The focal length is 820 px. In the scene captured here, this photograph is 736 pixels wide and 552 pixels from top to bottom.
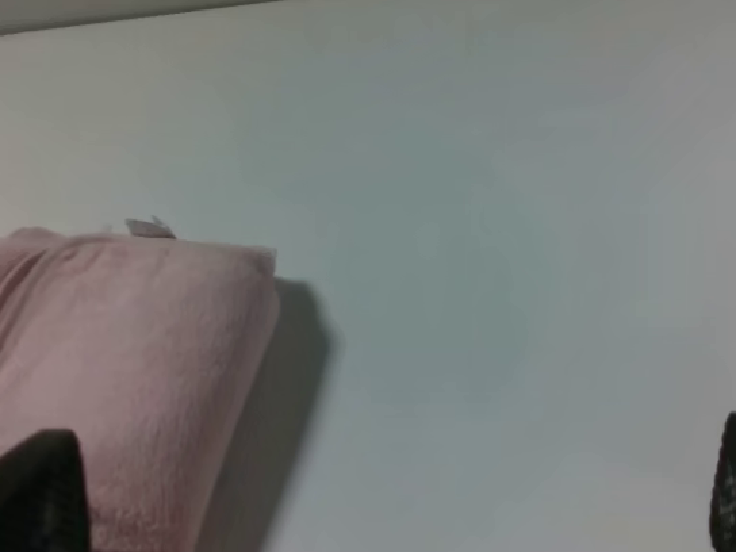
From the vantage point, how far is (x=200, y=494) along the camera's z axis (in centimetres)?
36.6

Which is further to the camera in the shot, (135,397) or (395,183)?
(395,183)

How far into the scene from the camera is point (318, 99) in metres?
0.569

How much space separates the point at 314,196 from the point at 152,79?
0.587 feet

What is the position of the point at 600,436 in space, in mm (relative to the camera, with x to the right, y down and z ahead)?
(111, 77, 395)

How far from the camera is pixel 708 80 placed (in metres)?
0.539

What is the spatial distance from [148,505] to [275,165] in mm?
252

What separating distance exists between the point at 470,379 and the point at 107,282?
19.1 centimetres

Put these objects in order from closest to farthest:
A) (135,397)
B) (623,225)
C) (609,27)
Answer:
(135,397)
(623,225)
(609,27)

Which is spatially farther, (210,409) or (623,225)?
(623,225)

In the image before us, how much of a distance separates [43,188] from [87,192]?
0.031 meters

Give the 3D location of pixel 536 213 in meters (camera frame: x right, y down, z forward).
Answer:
(0.099, -0.037, 0.485)

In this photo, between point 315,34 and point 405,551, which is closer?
point 405,551

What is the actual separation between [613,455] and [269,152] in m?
0.288

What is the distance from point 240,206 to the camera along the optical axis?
515mm

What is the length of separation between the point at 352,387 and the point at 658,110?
10.72 inches

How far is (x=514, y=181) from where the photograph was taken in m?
0.503

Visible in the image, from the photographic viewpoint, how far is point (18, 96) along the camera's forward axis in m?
0.605

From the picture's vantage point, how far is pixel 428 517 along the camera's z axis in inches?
14.98

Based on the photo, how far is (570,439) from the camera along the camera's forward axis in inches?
15.60

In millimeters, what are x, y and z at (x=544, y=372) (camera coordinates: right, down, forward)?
(90, 49, 420)

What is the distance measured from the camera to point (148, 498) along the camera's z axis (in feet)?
1.144

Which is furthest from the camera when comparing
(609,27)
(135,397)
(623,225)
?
(609,27)
